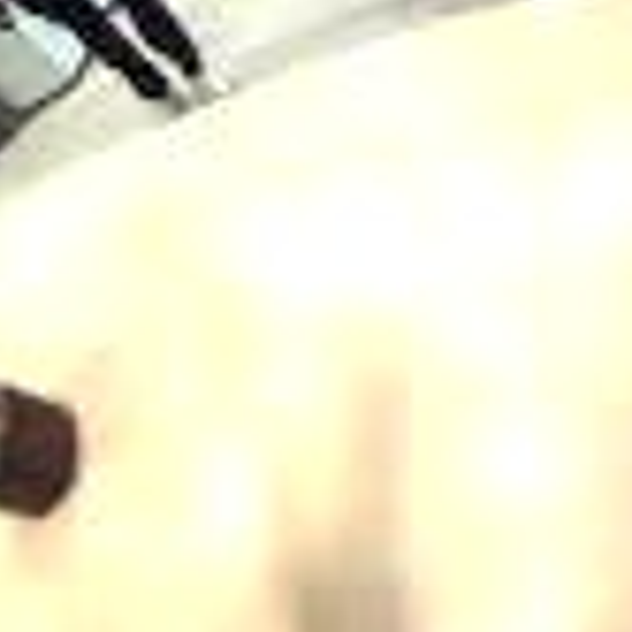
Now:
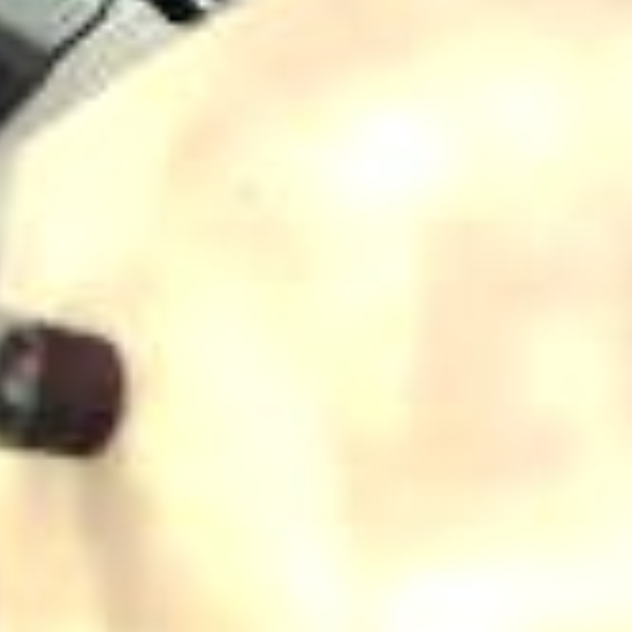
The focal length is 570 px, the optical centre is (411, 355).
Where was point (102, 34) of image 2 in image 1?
[74, 101]
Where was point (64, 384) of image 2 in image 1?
[22, 447]
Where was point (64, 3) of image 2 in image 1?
[42, 66]
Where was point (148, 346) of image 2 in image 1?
[101, 415]
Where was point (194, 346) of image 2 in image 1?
[150, 420]
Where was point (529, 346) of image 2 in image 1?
[459, 439]
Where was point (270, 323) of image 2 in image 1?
[224, 404]
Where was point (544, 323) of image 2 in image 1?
[474, 420]
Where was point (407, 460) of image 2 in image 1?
[345, 538]
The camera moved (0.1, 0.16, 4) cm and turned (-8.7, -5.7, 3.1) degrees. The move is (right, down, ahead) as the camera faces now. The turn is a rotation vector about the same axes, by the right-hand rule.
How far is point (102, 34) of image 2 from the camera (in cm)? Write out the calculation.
In image 1: (74, 101)
Lens distortion: too large to triangulate
Depth by eye ~ 222.0 cm
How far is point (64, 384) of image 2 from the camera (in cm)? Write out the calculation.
In image 1: (22, 447)
Lens distortion: too large to triangulate
Depth by eye ~ 43.0 cm
